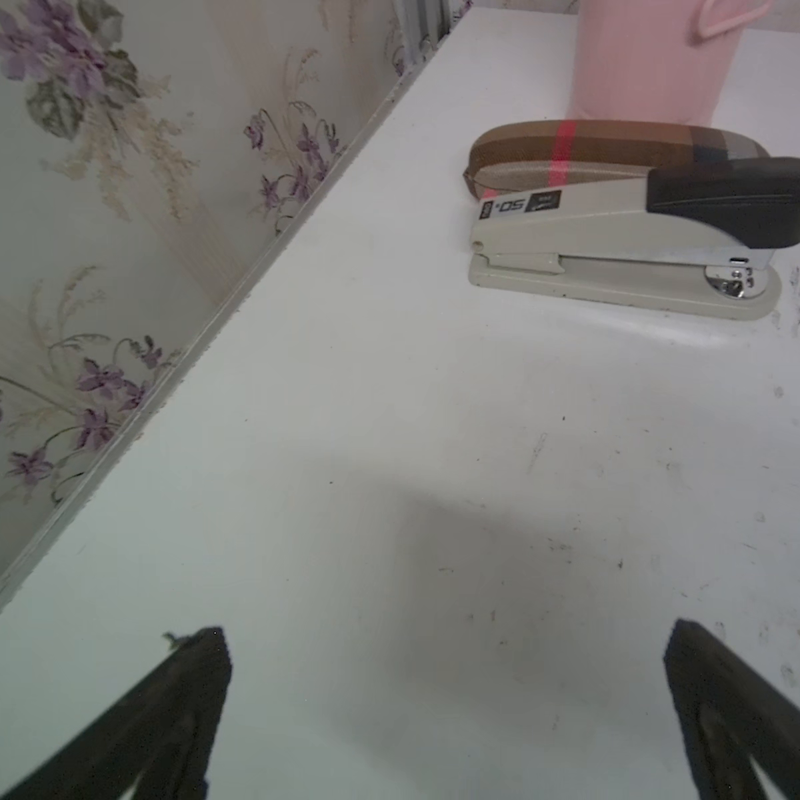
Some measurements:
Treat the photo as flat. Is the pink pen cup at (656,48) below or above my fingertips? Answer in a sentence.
The pink pen cup at (656,48) appears above the fingertips in the photo.
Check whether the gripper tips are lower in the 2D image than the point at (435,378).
Yes.
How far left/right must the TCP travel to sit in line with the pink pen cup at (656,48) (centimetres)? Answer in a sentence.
The left/right gap between the gripper fingers and the pink pen cup at (656,48) measures 10.5cm right.
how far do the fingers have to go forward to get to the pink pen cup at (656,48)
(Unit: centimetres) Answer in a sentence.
The along-axis distance from the fingertips to the pink pen cup at (656,48) works out to 21.5cm.
